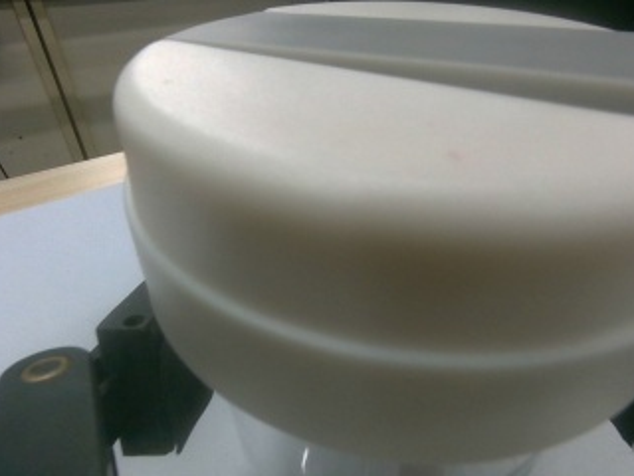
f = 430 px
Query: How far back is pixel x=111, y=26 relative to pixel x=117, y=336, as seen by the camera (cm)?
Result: 112.1 cm
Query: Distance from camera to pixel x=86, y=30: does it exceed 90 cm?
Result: yes
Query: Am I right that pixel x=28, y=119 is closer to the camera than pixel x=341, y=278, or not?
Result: no
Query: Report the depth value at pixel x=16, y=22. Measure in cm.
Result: 107.0 cm
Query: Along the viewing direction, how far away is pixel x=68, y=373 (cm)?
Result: 6.4 cm
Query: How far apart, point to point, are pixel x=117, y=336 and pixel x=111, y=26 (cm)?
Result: 136.6 cm
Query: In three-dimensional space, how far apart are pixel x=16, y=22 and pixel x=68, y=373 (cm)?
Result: 132.2 cm
